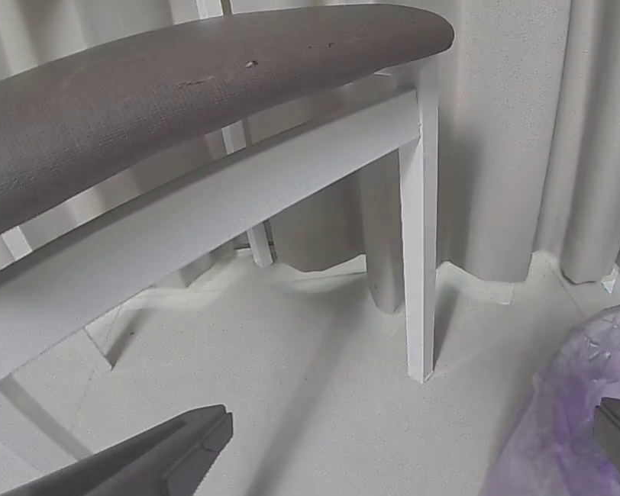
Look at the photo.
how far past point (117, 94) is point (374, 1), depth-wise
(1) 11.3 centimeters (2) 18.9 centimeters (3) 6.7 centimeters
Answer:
2
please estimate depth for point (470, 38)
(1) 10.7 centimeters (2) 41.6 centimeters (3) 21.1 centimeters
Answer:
2
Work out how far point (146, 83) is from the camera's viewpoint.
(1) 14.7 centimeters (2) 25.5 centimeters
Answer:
1
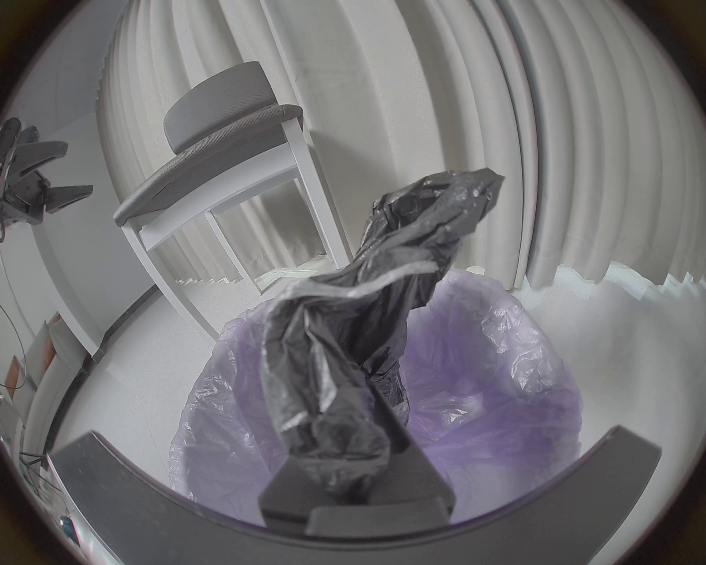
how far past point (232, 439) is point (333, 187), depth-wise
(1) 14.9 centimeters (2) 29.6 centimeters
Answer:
2
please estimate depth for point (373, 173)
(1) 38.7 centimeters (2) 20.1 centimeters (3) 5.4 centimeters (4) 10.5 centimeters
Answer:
1
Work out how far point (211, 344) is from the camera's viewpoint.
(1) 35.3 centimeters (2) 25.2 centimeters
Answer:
1
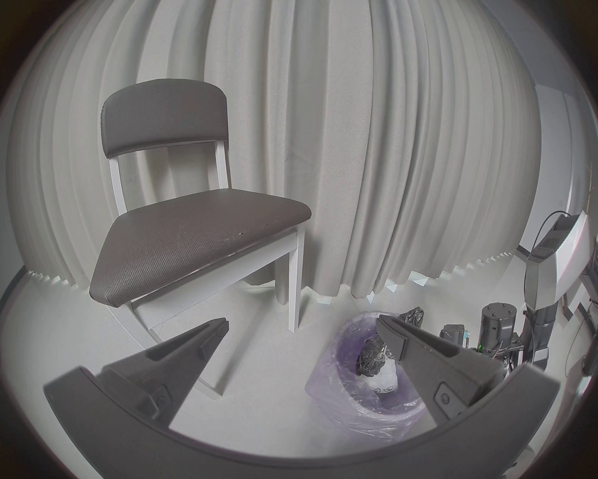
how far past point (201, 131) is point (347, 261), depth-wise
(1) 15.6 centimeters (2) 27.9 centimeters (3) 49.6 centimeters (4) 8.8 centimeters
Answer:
2
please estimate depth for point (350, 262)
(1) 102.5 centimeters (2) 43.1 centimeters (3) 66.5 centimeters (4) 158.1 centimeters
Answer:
3
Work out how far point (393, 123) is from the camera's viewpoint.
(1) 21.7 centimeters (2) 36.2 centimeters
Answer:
2
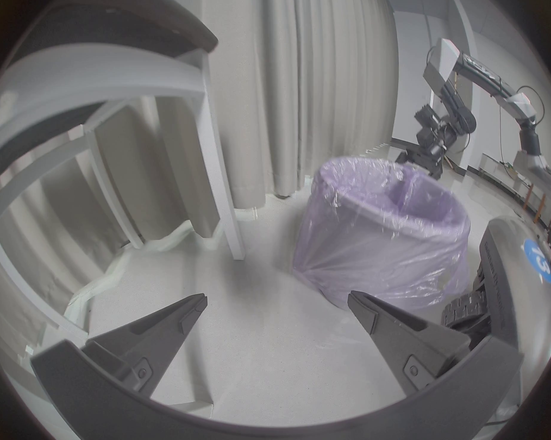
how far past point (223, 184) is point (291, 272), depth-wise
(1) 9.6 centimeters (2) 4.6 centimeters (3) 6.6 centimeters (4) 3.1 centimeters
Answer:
1
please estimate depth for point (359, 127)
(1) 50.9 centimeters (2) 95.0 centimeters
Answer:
2
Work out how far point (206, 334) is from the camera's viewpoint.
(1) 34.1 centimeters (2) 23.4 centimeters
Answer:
2
